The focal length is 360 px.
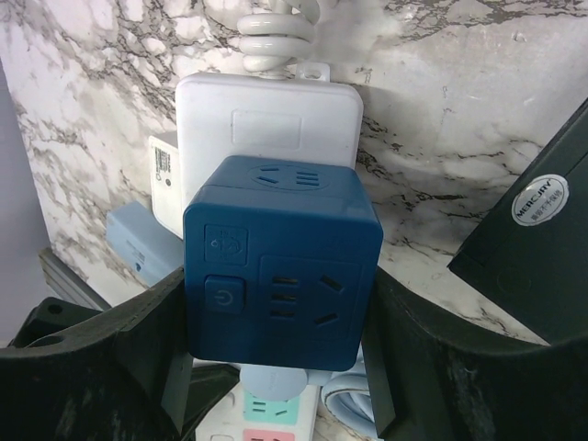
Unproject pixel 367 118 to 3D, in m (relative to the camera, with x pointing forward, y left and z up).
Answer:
(0.170, -0.034, 0.049)

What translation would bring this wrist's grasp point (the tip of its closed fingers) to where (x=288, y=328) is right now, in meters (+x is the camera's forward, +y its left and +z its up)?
(-0.032, -0.003, -0.015)

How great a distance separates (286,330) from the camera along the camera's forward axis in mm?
118

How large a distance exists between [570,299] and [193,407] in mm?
190

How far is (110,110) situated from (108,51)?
0.049 metres

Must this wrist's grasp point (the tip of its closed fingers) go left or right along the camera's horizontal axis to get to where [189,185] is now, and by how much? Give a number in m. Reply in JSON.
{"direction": "left", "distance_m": 0.043}

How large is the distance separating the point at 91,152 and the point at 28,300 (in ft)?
1.395

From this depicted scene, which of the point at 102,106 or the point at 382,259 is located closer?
the point at 382,259

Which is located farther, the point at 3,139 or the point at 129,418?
the point at 3,139

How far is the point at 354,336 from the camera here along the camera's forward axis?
0.119 metres

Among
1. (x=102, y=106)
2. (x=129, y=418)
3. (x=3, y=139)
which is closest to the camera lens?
(x=129, y=418)

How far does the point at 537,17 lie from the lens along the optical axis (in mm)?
121

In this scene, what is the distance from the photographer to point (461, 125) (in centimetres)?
14.7

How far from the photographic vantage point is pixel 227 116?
149 mm

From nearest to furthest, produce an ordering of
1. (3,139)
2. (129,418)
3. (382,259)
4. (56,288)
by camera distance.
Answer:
(129,418)
(382,259)
(3,139)
(56,288)

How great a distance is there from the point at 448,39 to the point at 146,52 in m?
0.208

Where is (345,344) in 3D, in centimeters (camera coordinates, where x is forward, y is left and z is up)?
(12.0, -1.6, -4.0)

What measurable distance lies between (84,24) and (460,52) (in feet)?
0.979

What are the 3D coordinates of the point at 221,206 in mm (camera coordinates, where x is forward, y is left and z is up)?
(105, 22, 5)

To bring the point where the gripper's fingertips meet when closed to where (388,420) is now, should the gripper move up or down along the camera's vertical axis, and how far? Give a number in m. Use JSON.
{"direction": "down", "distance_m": 0.037}

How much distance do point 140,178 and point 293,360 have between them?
0.255m

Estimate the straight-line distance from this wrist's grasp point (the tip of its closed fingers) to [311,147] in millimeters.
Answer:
53

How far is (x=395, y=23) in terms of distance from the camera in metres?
0.149

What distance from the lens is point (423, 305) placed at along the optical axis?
0.094m

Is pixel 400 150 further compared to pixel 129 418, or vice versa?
pixel 400 150

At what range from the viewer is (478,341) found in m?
0.067

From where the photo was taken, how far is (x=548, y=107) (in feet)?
0.418
